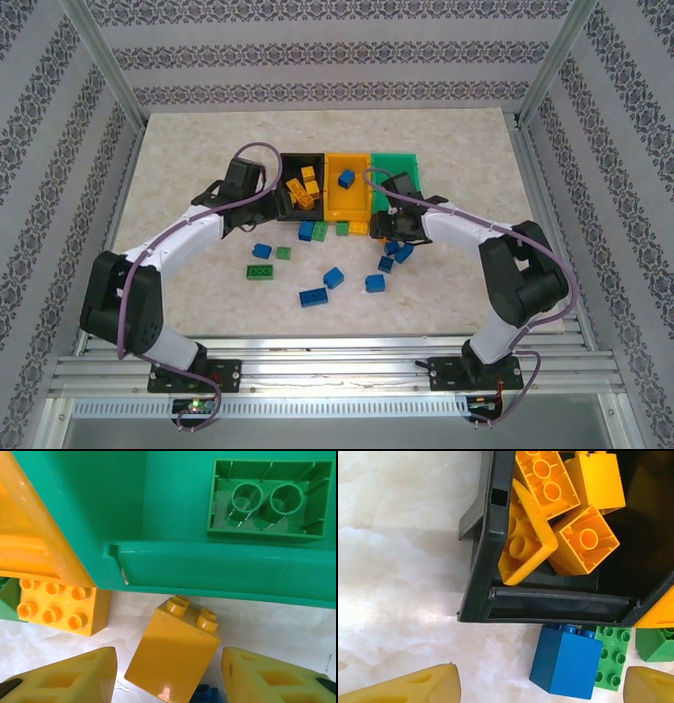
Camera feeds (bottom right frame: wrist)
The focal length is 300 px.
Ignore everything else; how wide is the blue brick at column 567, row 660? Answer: 43 millimetres
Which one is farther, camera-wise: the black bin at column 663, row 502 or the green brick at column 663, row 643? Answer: the green brick
